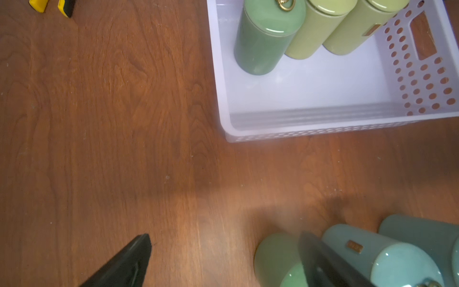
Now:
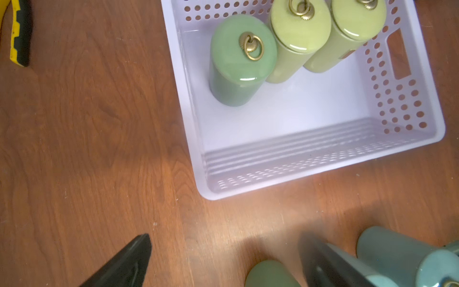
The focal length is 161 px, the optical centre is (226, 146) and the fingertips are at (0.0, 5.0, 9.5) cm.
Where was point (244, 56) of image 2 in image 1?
[276, 5]
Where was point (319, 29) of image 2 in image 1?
out of view
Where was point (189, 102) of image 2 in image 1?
[221, 53]
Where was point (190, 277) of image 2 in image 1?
[197, 239]
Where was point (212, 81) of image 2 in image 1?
[238, 47]
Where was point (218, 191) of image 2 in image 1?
[241, 130]
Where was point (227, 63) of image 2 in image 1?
[259, 11]
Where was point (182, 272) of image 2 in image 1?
[190, 232]
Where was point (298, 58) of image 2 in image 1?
[323, 28]
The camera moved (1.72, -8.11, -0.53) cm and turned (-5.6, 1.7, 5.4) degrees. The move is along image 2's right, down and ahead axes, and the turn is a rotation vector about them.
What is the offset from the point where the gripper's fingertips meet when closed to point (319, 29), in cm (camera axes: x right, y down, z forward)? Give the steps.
In image 1: out of view, so can't triangulate
Depth: about 19.6 cm
Right of the camera: about 11.3 cm
Down from the camera: about -13.4 cm
From the fingertips = (right, down, depth) - fingertips = (11.3, -13.4, 19.6) - (0.0, 5.0, 9.5) = (11.3, -18.4, 10.1) cm
Between the fingers? no
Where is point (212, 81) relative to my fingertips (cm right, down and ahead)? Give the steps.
In image 1: (238, 47)
Lens distortion: small
Without the rotation = (238, 47) rotated by (5.6, -1.7, -5.4) degrees = (223, 23)
Disparity in y = 23 - 81 = -58 px
Pixels from centre = 23 - 146 = -123 px
Depth = (focal length * move down - pixels from centre * move ahead) / disparity = (161 * (-8.11) - (-123) * (-0.53)) / (-58) = (-1305.71 - 65.19) / (-58) = -1370.9 / (-58) = 23.6 cm
Right of the camera: about -2.0 cm
Down from the camera: about -8.9 cm
From the fingertips = (right, down, depth) - fingertips = (-2.0, -8.9, 23.6) - (0.0, 5.0, 9.5) = (-2.0, -13.9, 14.1) cm
Between the fingers? no
